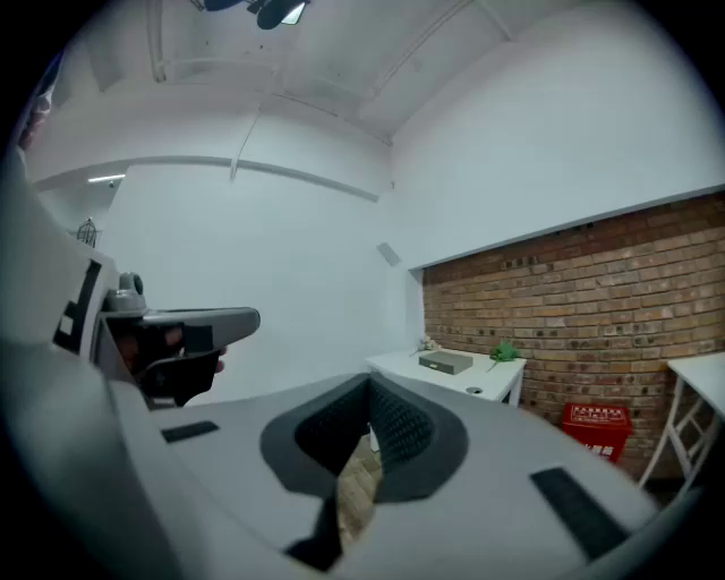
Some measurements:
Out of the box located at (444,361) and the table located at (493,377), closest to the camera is the table.
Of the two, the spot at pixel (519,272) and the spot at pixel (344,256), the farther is the spot at pixel (344,256).
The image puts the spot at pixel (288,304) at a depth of 103.6 centimeters.
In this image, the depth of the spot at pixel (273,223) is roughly 103.5 centimeters.
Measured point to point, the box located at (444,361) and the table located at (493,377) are 24.6 centimeters apart.
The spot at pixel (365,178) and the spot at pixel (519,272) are 145.3 centimeters apart.
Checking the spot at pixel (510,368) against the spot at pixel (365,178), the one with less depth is the spot at pixel (510,368).
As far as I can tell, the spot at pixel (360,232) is 140.4 centimeters from the camera.
